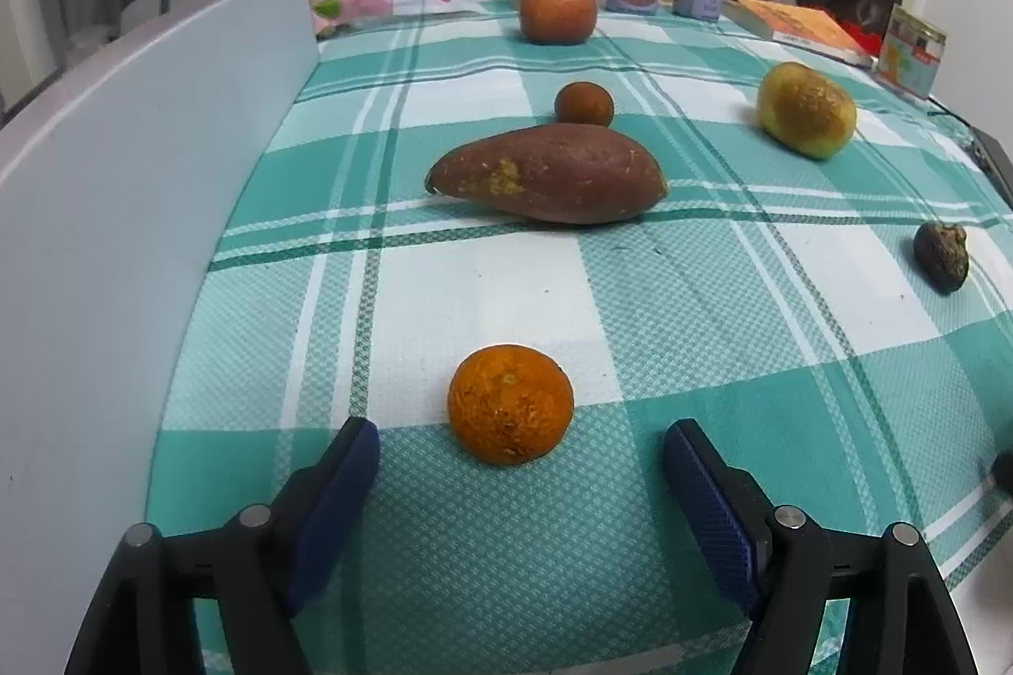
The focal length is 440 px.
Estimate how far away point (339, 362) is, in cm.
13.4
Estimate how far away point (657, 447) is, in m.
0.116
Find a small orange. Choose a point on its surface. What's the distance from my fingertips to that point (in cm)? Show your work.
Where the fingertips would meet: pixel (517, 425), depth ~ 13.1 cm
Small orange: pixel (509, 397), depth ~ 10.3 cm
Forward = object depth - fingertip depth = 10.3 - 13.1 = -2.8 cm
Right of the fingertips ~ -0.2 cm
Down from the fingertips ~ -1.4 cm
Distance = sqrt(forward**2 + right**2 + down**2) = sqrt((-2.8)**2 + (-0.2)**2 + (-1.4)**2) = 3.1 cm
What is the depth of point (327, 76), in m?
0.303
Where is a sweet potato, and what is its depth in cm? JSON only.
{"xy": [561, 173], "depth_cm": 15.3}
